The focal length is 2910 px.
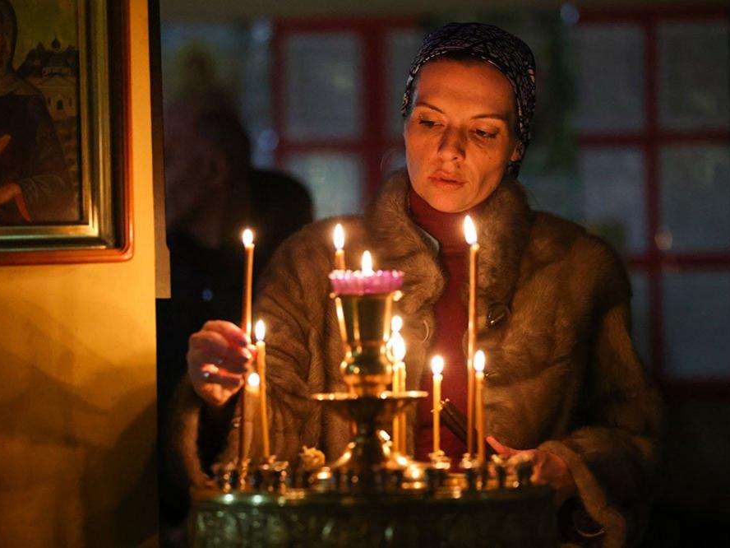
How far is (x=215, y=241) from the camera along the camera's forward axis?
9.84m

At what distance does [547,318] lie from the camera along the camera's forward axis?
6.78 meters

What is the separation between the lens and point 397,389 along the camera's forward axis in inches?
211

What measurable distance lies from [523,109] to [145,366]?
1.09m

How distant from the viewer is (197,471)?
6143mm

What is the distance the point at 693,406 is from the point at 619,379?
10.2 meters

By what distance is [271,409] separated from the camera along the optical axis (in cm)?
654

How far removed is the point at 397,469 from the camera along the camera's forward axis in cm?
501

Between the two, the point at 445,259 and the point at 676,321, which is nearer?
the point at 445,259

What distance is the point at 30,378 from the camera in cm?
674

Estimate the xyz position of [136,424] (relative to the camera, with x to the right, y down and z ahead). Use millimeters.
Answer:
(-545, 360, 6951)

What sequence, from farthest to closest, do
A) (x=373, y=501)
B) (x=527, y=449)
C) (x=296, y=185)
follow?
(x=296, y=185) → (x=527, y=449) → (x=373, y=501)

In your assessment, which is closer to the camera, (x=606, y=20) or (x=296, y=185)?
(x=296, y=185)

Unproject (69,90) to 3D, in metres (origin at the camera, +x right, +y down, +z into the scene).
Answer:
(-0.69, -0.42, 6.75)

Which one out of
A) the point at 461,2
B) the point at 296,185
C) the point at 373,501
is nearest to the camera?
the point at 373,501

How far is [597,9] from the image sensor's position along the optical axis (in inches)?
658

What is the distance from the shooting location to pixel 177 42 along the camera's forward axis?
52.6 feet

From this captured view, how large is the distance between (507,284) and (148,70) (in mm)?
992

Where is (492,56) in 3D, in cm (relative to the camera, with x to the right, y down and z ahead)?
(30, -51, 683)

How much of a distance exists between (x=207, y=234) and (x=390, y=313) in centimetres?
487

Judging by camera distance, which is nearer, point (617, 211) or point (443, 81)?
point (443, 81)

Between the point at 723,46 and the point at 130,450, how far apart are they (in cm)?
1041

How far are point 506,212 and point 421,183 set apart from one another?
0.22 metres
